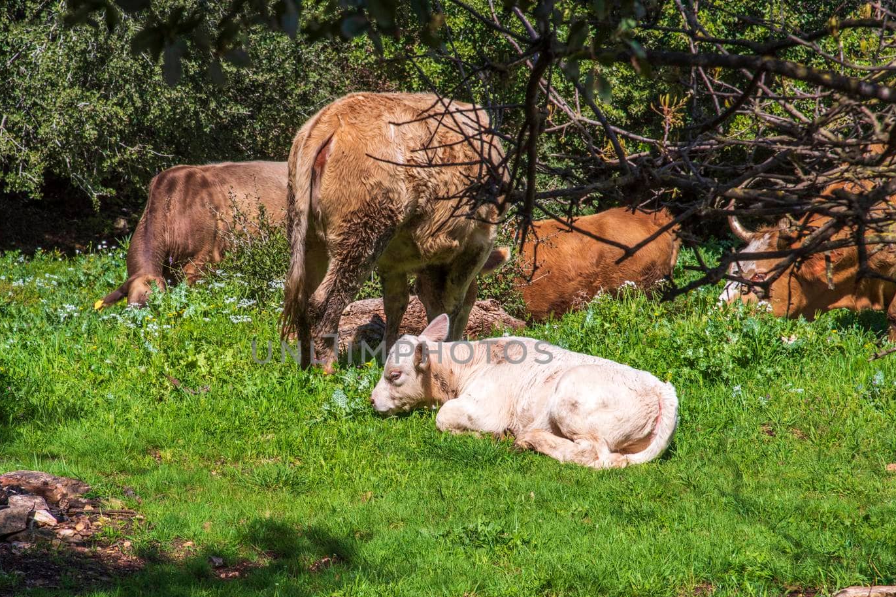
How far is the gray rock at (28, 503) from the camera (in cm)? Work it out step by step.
Opposite edges: (7, 502), (46, 503)
True size ≈ 23.0 cm
Apparent size = sqrt((46 - 7)^2 + (503 - 502)^2) = 39 px
Focal length ≈ 1930 px
Depth = focal length * true size / apparent size = 1930 * 23.0 / 39 = 1138.2 cm
